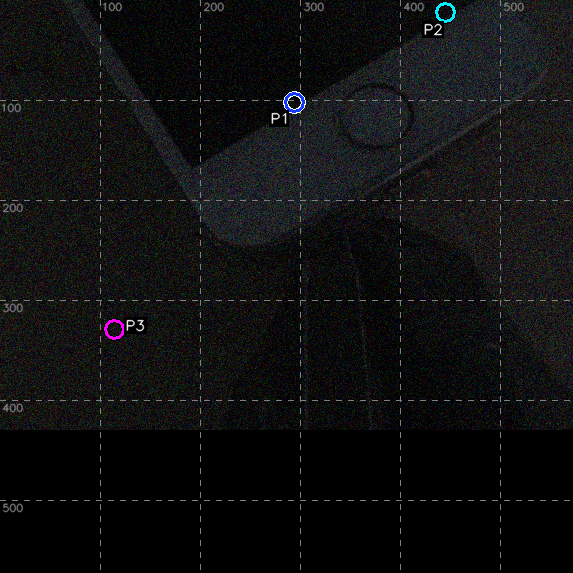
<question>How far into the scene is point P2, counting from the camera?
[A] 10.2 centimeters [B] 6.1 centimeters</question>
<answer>A</answer>
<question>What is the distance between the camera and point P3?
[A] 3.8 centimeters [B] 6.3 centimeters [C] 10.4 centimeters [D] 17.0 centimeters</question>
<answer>C</answer>
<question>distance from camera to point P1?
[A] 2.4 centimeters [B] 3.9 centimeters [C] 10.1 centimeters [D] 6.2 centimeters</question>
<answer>C</answer>
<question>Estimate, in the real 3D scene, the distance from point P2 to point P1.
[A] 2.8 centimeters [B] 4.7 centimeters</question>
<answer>A</answer>
